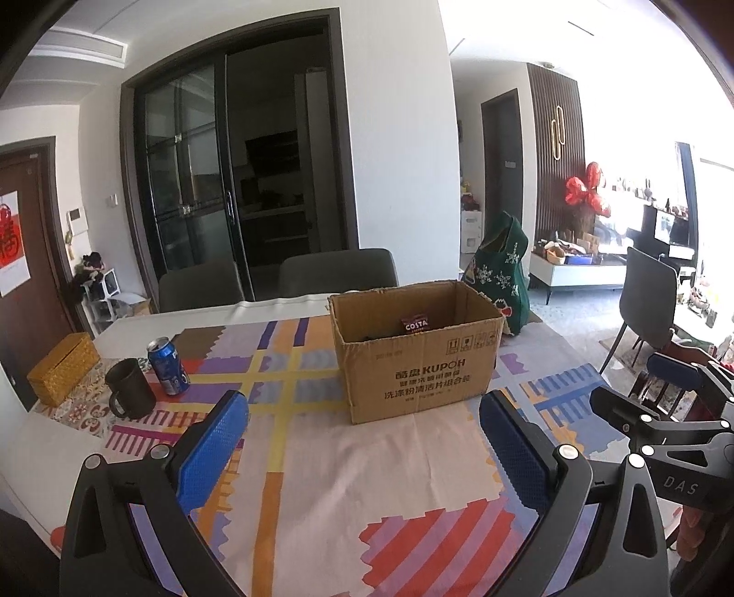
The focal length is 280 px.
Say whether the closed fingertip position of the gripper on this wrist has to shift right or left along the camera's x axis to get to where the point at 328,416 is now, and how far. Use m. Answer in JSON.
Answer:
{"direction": "left", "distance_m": 0.054}

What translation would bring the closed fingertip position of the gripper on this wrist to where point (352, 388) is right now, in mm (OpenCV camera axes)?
(-15, 64, 227)

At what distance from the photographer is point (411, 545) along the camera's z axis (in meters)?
0.225

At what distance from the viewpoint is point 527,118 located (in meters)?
1.850

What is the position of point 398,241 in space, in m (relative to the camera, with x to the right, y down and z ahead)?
(0.196, -0.400, 1.547)

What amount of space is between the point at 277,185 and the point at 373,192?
2.423 metres

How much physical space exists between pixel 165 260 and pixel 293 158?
2.238 m

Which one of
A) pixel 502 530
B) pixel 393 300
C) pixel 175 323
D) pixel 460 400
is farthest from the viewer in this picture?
pixel 175 323

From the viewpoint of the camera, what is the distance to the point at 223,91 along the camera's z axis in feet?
3.766

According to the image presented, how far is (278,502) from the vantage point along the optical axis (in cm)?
28.0

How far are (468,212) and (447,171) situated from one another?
2224 millimetres

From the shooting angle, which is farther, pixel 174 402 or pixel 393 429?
pixel 174 402

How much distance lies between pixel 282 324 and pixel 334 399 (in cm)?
31.4

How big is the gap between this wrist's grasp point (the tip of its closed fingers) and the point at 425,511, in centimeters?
24.7

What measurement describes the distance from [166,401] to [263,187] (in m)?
3.502

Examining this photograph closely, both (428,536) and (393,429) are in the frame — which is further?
(393,429)

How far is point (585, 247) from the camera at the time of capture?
2.031m

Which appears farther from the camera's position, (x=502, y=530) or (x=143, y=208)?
(x=143, y=208)

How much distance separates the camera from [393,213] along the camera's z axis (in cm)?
147.4

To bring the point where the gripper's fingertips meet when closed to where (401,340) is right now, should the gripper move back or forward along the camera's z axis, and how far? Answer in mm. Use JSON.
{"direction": "forward", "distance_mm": 204}

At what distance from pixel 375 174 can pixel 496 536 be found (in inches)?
59.71

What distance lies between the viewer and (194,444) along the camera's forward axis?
0.237ft

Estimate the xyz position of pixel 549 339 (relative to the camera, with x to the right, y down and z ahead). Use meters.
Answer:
(0.416, 0.061, 0.532)

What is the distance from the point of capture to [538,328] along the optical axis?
57.6 centimetres

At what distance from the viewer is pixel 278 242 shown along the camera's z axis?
3.377m

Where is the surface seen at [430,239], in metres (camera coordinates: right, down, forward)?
(0.381, -0.418, 1.551)

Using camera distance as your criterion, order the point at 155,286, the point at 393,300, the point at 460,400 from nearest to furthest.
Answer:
the point at 460,400 → the point at 393,300 → the point at 155,286
